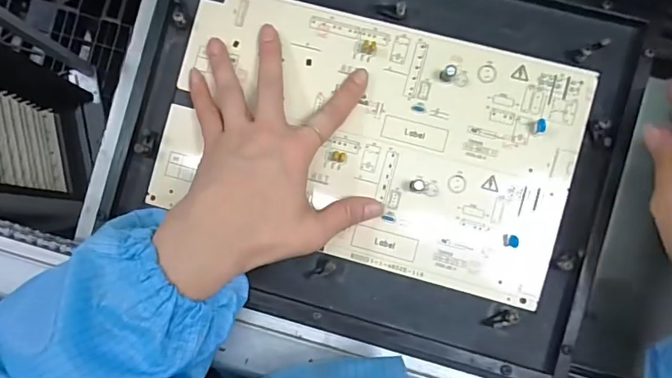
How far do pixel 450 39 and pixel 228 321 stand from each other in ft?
0.824

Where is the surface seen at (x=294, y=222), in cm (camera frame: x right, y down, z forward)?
(-2.7, 2.2, 29.7)

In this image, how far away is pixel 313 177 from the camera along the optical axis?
1.130 ft

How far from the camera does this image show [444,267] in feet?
1.118

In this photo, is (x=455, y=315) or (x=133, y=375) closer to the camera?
(x=133, y=375)

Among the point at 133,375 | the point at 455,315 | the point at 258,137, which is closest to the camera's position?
the point at 133,375

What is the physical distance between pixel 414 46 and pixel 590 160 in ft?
0.483

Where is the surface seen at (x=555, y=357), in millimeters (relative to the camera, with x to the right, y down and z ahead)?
(151, 116, 327)

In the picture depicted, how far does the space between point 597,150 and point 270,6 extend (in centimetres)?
25.3

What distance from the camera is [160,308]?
261 millimetres

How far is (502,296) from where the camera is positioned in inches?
13.30

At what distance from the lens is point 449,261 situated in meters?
0.341

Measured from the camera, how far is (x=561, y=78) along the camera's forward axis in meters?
0.346

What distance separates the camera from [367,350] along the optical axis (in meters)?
0.332

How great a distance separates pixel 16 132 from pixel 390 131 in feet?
2.418

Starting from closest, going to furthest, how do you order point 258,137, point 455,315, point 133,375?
point 133,375, point 258,137, point 455,315

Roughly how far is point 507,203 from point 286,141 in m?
0.163

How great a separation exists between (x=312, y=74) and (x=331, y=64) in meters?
0.016

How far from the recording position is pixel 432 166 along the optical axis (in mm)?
345

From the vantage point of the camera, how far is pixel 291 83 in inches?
13.80

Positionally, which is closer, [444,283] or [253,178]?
[253,178]

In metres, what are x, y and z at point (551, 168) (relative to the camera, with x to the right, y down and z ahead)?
(0.152, -0.014, 0.343)

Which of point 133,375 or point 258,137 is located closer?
point 133,375
